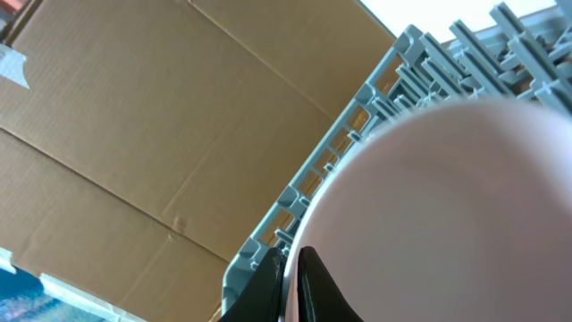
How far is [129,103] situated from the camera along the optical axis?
0.524 metres

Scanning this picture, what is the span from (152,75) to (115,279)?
1.345 ft

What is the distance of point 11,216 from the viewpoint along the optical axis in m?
0.521

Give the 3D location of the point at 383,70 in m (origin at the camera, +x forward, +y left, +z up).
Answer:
(0.417, -0.137, 0.132)

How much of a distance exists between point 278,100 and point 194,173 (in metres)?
0.219

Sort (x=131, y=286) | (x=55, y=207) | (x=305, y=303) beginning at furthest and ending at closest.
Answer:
(x=131, y=286) → (x=55, y=207) → (x=305, y=303)

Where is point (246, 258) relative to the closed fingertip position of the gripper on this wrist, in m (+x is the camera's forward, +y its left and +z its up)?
(0.317, 0.059, -0.104)

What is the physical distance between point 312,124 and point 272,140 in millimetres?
90

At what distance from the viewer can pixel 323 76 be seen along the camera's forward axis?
0.590 m

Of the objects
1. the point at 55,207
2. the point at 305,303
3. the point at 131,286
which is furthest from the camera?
the point at 131,286

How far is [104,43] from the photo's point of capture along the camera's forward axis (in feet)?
1.641

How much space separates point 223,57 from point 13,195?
0.452m

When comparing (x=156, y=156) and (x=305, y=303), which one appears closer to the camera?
(x=305, y=303)

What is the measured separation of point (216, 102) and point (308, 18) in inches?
9.50

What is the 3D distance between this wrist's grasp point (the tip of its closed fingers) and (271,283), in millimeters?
25

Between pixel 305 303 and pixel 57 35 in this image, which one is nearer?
pixel 305 303

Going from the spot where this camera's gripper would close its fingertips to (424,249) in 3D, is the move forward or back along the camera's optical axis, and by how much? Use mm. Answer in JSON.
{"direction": "forward", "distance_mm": 21}

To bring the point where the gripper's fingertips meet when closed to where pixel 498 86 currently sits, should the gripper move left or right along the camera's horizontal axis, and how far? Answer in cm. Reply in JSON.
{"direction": "right", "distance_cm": 22.6}

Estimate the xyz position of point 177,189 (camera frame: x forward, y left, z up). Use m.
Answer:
(0.571, 0.219, -0.054)

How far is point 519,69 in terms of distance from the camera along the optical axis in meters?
0.300

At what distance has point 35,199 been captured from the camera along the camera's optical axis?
523 millimetres

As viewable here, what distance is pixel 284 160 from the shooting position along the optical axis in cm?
60.6

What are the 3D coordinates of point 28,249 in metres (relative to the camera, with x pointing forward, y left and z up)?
(0.536, 0.486, -0.163)

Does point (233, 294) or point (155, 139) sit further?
point (155, 139)

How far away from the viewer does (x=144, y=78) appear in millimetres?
521

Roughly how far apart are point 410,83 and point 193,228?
0.480 metres

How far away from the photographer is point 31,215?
20.75 inches
